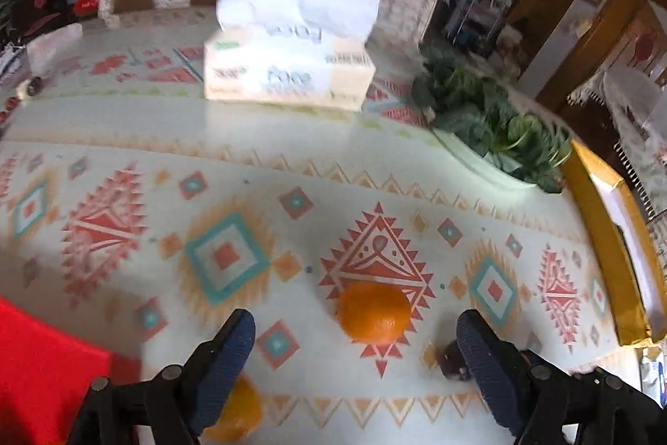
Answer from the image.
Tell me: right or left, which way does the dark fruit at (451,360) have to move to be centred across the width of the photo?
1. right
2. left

2.

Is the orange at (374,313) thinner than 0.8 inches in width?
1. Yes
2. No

2.

